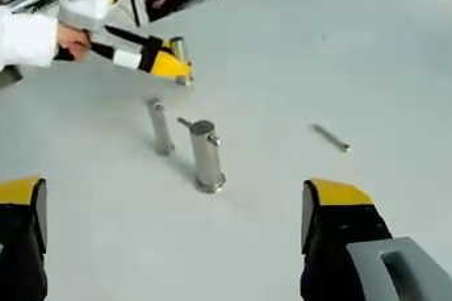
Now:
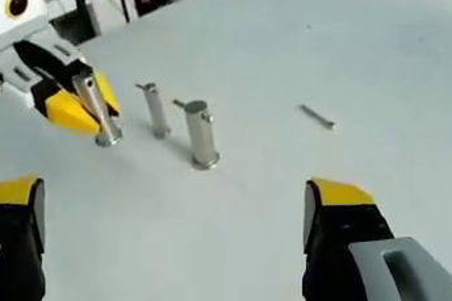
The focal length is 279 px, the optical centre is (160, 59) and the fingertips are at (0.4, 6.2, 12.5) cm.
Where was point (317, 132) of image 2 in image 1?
[330, 154]
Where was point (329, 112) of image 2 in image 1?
[342, 131]
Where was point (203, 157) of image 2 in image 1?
[208, 179]
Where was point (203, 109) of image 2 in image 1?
[209, 131]
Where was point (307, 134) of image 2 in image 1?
[319, 155]
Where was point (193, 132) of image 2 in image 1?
[199, 153]
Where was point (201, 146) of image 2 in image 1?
[207, 169]
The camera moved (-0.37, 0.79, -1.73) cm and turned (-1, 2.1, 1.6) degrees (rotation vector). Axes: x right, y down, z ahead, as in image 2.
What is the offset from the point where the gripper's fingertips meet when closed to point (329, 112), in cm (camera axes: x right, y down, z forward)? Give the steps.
Same point in image 1: (342, 131)
Lens distortion: too large to triangulate
Depth ≈ 25.7 cm
Right of the camera ≈ 18.1 cm
Down from the camera ≈ 5.7 cm
From the fingertips = (right, down, depth) − fingertips = (18.1, 5.7, 25.7) − (0.4, 6.2, 12.5) = (17.7, -0.5, 13.2) cm
Would closing now pinch that exact spot? no
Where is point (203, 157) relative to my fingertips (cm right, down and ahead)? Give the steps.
Same point in image 1: (208, 179)
Lens distortion: too large to triangulate
Depth ≈ 23.6 cm
Right of the camera ≈ 3.8 cm
Down from the camera ≈ 8.7 cm
From the fingertips = (right, down, depth) − fingertips = (3.8, 8.7, 23.6) − (0.4, 6.2, 12.5) = (3.4, 2.5, 11.1) cm
Would closing now pinch that exact spot? no
